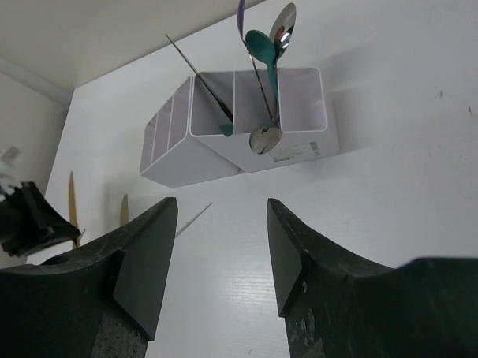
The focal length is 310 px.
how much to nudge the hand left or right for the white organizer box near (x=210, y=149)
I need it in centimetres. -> left 2.4
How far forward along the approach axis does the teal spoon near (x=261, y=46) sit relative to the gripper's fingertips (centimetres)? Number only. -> 26.2
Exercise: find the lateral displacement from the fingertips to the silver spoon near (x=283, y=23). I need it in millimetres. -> right 64
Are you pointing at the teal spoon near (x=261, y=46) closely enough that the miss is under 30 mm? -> no
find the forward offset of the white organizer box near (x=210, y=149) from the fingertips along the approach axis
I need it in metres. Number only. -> 0.187
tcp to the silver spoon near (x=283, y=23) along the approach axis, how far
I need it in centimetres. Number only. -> 28.2
